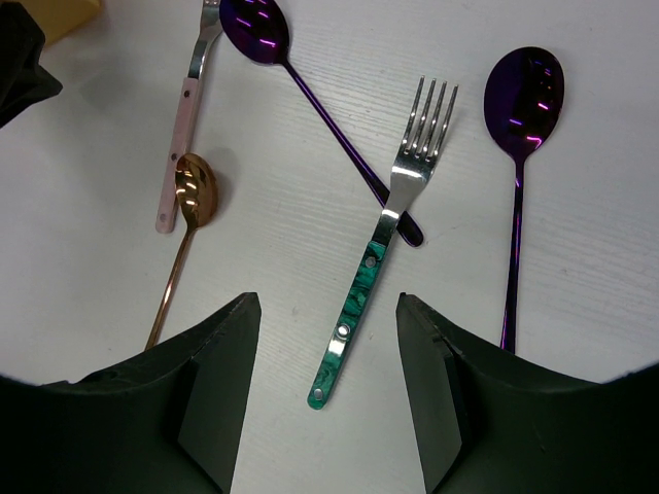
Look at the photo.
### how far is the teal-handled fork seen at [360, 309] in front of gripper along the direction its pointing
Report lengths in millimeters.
Roughly 51 millimeters.

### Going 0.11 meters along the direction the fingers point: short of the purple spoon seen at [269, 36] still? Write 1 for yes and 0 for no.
1

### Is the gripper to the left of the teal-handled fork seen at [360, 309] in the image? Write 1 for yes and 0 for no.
1

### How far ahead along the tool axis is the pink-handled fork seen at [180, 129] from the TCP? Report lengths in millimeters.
Something like 173 millimeters.

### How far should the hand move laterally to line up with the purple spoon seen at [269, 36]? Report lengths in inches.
Just about 1.5 inches left.

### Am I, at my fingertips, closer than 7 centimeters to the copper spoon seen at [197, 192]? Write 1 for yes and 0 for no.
0

